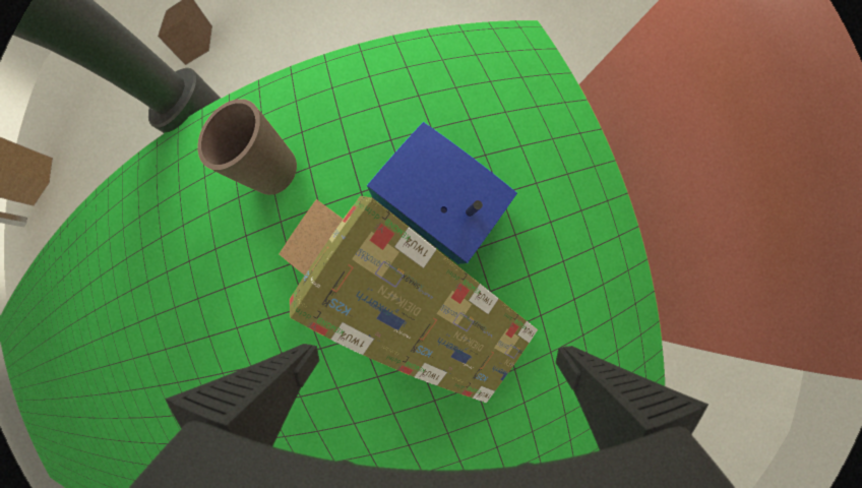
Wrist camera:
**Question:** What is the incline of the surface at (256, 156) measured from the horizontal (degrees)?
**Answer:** 89

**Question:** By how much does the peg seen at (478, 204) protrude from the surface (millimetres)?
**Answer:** 27

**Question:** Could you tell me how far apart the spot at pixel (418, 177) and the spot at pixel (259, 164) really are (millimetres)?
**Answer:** 124

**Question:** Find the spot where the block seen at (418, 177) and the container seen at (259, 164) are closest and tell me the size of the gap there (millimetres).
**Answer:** 80

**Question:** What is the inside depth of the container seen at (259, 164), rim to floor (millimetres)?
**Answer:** 84

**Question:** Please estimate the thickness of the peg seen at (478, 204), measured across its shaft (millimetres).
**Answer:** 7

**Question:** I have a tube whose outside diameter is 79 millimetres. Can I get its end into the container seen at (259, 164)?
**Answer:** nope

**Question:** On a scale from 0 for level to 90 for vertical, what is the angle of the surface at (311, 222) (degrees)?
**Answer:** 0

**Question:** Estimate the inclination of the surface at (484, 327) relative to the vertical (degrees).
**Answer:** 63

